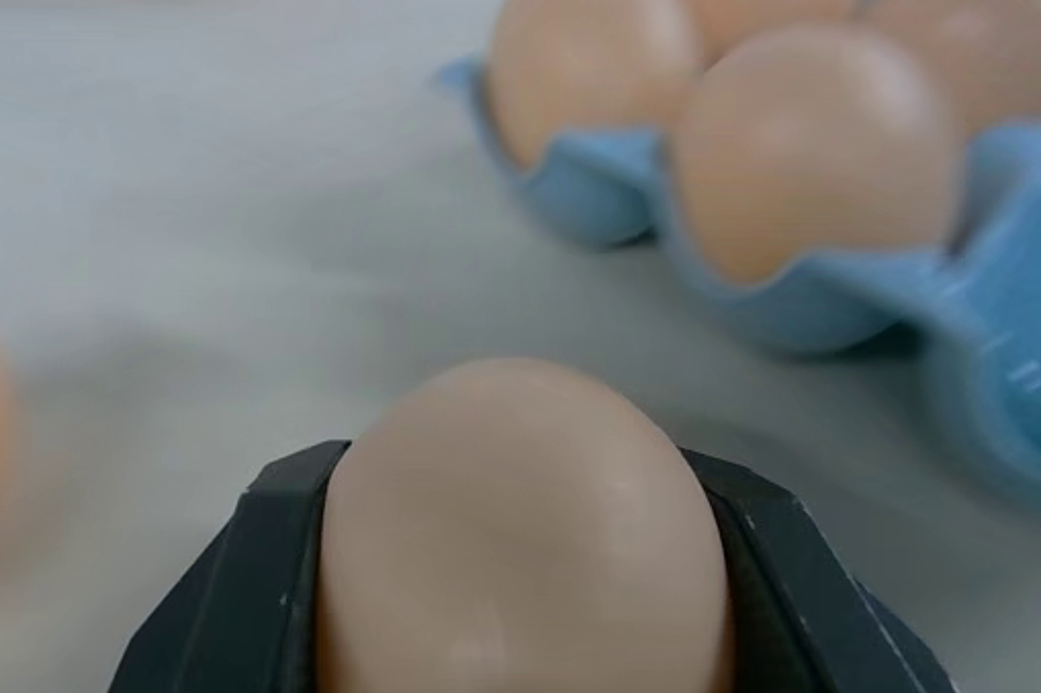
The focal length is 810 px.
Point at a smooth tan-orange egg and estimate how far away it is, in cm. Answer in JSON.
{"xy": [817, 140], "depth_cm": 10.4}
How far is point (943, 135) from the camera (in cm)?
10.7
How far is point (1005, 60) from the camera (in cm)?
11.9
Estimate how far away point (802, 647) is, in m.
0.06
